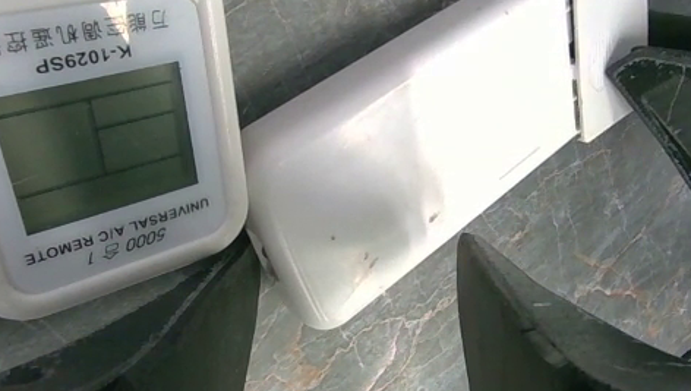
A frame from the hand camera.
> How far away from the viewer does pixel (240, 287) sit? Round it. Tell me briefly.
Estimated at 0.13 m.
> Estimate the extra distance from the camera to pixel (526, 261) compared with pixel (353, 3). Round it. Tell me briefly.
It's 0.08 m farther away.
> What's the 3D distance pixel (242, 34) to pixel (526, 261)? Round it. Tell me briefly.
Looks like 0.14 m.
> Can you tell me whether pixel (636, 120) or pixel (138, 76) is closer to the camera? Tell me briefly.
Pixel (138, 76) is closer.
